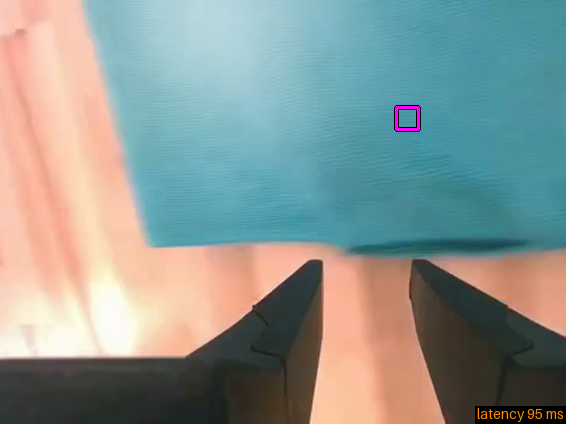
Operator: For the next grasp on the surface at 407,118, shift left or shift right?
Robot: Right!
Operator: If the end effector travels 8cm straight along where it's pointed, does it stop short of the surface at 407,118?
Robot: no
